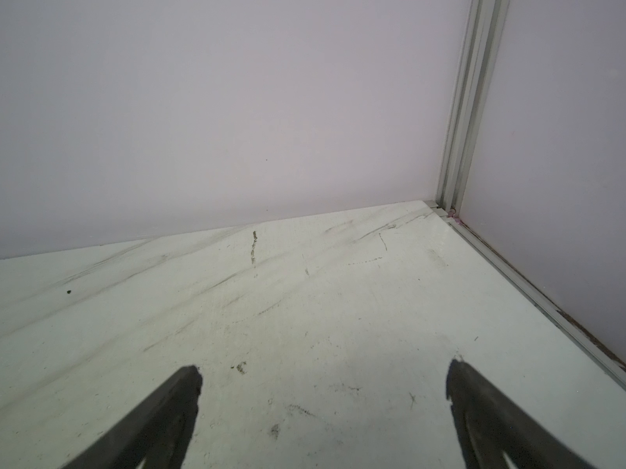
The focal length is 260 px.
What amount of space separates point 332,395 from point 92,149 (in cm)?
40.4

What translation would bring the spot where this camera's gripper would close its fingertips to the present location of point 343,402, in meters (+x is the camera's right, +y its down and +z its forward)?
(0.021, 0.069, 0.103)

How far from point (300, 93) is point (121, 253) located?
318mm

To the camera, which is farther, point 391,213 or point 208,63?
point 391,213

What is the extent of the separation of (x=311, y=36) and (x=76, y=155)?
0.34 metres

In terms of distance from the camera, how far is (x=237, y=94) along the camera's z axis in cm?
34.6

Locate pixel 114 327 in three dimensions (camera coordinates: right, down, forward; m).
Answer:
(-0.196, 0.086, 0.267)

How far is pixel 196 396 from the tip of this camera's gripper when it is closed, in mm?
44

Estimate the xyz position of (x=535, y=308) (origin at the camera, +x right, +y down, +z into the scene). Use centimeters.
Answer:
(21.5, 6.7, 25.0)

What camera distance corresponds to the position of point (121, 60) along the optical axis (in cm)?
31.0

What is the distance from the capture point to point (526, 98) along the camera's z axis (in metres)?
0.31

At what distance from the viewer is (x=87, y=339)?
0.848 feet

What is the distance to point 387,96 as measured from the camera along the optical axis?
378mm

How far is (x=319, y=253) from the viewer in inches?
13.43

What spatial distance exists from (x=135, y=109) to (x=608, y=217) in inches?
20.97

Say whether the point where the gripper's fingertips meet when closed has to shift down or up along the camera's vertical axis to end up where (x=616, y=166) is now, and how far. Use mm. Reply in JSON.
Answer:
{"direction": "up", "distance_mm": 106}

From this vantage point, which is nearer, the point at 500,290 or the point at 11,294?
the point at 500,290

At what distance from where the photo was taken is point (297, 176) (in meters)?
0.41

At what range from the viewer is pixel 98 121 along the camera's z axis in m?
0.34

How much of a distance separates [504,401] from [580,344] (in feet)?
0.79

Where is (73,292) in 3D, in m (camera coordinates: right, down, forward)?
(-0.275, 0.062, 0.312)

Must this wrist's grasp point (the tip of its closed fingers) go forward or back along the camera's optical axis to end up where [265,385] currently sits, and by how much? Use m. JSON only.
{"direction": "forward", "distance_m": 0.117}

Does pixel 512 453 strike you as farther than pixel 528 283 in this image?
No

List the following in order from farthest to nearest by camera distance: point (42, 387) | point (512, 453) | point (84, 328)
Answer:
point (84, 328)
point (42, 387)
point (512, 453)

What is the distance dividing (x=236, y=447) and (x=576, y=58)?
1.436 feet

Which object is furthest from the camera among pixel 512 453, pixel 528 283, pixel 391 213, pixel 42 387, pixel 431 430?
pixel 391 213

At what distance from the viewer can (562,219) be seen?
0.29 metres
